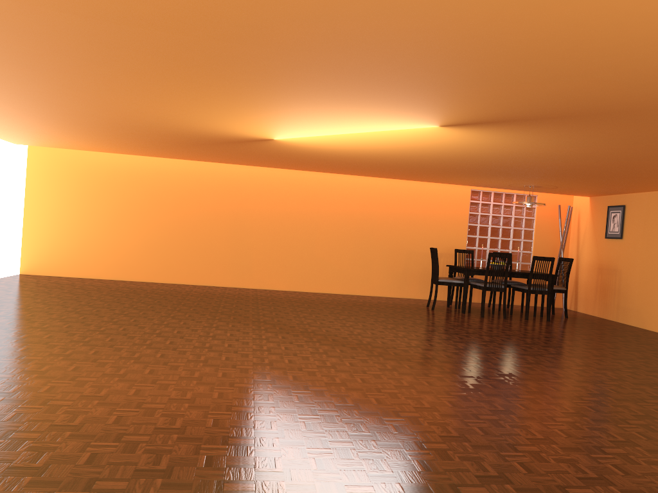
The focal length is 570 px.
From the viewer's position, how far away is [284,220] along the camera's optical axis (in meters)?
8.25

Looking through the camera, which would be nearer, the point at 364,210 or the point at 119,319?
the point at 119,319

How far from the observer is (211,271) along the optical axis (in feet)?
26.7

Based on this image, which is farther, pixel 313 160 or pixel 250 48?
pixel 313 160

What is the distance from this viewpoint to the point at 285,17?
2.22 metres

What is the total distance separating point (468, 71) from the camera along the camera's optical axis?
274 centimetres

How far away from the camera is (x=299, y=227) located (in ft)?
27.2

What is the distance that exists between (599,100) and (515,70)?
2.36 ft

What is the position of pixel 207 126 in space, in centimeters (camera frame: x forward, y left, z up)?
(487, 104, 102)

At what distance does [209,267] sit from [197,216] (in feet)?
2.43

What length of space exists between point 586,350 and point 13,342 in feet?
15.4

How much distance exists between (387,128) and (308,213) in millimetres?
4045

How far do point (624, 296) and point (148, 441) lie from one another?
274 inches

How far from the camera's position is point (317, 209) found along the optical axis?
8.31 meters

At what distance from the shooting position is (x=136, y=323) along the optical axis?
15.8ft

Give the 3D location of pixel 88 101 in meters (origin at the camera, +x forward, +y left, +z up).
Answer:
(4.17, 1.75, 1.06)

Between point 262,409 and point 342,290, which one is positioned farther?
point 342,290

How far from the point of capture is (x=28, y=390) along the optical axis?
280 centimetres

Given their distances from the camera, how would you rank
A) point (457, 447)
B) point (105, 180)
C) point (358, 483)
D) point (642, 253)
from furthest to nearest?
point (105, 180)
point (642, 253)
point (457, 447)
point (358, 483)

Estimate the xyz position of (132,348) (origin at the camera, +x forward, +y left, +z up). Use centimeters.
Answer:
(387, 133, -70)

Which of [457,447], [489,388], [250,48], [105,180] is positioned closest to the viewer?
[457,447]

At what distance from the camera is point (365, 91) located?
3.27 meters

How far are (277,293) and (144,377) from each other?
4733 mm
